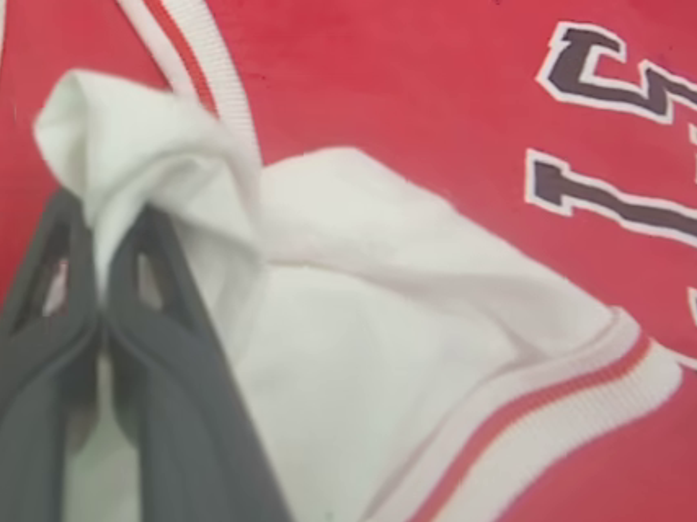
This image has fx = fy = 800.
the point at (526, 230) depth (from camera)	7.2 inches
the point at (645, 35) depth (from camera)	8.9 inches
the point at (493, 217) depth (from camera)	7.0 inches
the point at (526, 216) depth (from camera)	7.2 inches
